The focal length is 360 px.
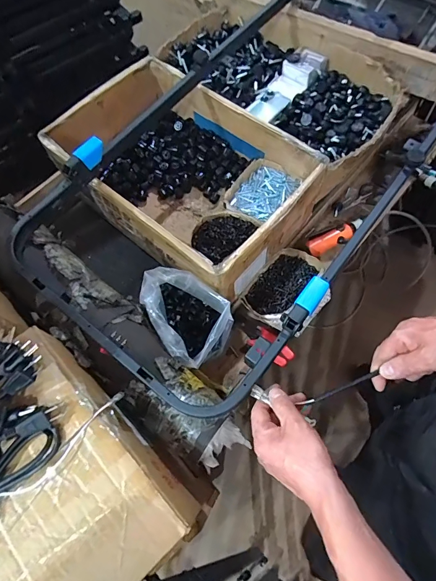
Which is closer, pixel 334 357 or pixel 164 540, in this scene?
pixel 164 540

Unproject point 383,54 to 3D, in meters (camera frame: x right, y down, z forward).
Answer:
(0.401, -0.573, 0.879)

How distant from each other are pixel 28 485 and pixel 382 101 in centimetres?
105.5

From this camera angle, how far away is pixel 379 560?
357mm

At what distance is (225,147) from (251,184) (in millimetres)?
145

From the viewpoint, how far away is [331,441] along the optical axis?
124.2cm

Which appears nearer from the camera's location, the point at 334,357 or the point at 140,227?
the point at 140,227

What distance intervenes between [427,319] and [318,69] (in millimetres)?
769

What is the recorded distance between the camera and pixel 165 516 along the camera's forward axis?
410 millimetres

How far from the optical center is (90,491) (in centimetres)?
42.6

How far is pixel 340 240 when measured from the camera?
2.782ft

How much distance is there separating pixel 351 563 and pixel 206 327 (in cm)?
43.0

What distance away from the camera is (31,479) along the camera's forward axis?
43.5 centimetres

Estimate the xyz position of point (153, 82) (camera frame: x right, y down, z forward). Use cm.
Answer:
(-16.1, -52.3, 91.0)

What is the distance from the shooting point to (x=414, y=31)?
0.90 m

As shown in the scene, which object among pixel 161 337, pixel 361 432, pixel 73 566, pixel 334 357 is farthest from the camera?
pixel 334 357

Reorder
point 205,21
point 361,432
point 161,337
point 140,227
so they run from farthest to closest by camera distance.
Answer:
point 361,432, point 205,21, point 140,227, point 161,337

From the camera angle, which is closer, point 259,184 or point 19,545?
point 19,545

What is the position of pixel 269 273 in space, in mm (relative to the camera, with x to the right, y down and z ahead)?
(112, -37, 780)

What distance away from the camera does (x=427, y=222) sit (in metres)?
1.18

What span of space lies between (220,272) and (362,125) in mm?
572

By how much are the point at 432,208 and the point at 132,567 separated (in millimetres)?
1194

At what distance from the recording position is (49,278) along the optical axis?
60.4 cm
